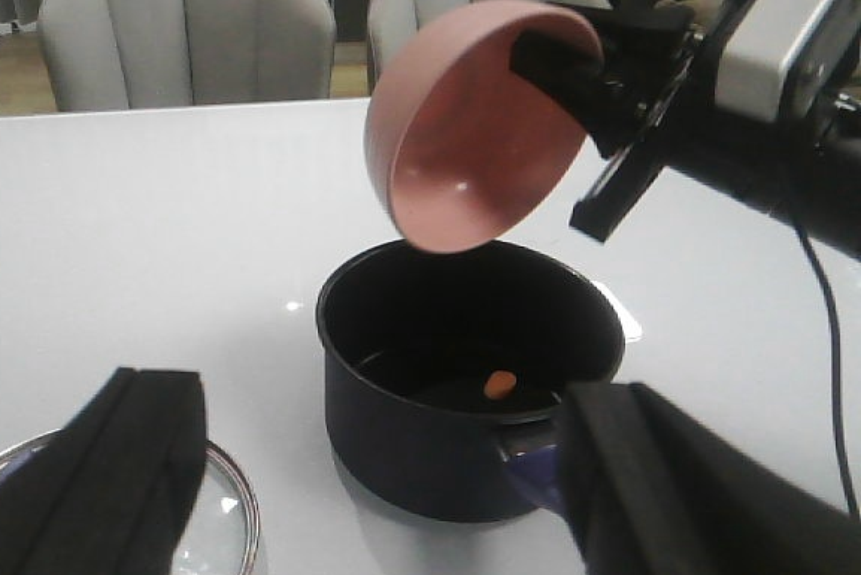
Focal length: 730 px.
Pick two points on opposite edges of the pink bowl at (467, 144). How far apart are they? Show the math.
True span: about 12.3 cm
Edge pixels: (452, 252), (500, 1)
Span in pixels = sqrt((500 - 452)^2 + (252 - 1)^2) = 256 px
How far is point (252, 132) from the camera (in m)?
0.836
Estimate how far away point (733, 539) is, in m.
0.078
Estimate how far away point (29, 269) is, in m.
0.587
